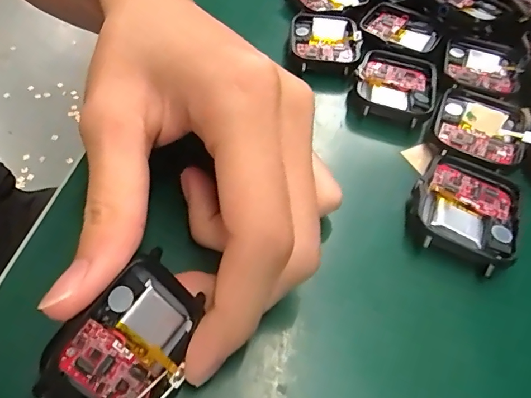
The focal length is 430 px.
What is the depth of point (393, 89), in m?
0.214
